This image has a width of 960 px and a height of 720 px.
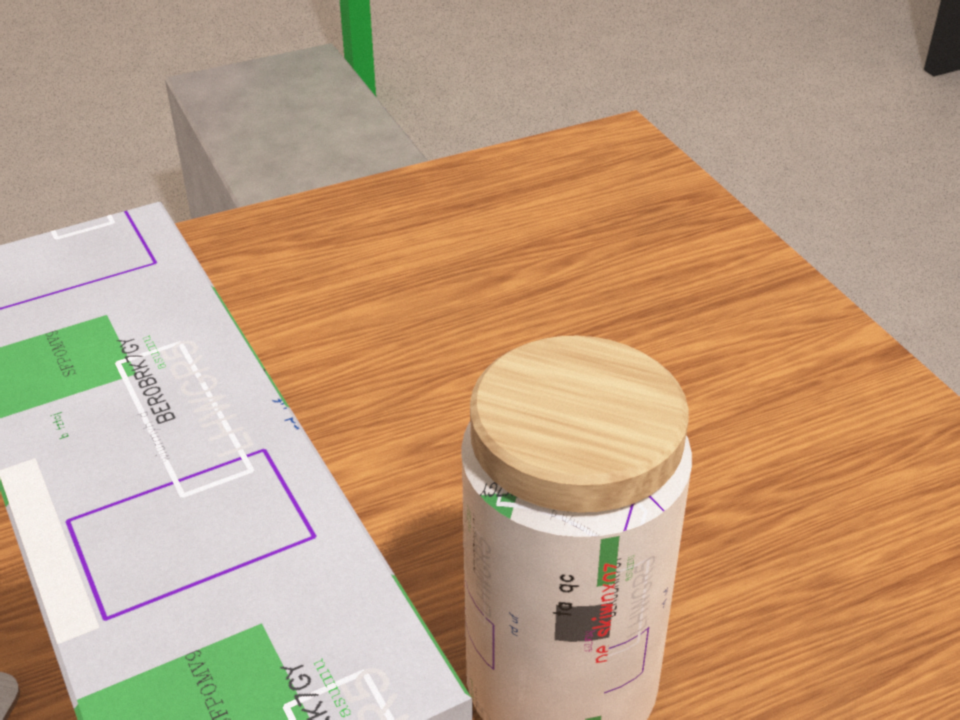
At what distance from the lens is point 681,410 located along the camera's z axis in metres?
0.357

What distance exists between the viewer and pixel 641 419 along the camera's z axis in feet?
1.162

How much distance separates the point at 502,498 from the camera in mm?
355

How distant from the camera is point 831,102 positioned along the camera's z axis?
2630mm

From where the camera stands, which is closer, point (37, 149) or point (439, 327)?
point (439, 327)

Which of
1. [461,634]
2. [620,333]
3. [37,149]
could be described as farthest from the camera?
[37,149]

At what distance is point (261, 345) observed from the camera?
598mm

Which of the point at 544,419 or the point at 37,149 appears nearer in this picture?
the point at 544,419

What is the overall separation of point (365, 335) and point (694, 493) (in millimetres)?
181

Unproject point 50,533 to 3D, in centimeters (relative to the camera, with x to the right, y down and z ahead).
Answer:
(-7.5, 3.0, 21.5)

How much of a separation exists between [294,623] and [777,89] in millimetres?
2640

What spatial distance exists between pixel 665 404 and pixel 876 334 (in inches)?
11.05

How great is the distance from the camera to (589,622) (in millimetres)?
373

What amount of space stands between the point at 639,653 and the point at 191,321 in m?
0.203

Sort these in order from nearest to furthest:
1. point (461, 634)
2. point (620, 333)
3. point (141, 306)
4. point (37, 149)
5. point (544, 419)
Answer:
point (141, 306) < point (544, 419) < point (461, 634) < point (620, 333) < point (37, 149)

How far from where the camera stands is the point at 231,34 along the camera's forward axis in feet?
9.487

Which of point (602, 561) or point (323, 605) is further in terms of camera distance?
point (602, 561)

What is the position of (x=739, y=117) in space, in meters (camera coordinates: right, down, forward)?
(0.542, -0.507, 2.584)

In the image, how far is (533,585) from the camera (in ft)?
1.198

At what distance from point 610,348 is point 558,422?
37 mm

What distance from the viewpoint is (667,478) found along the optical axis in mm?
352

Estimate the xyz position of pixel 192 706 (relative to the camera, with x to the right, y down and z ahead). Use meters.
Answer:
(-0.044, 0.053, 0.188)

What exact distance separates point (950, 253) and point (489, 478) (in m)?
2.047
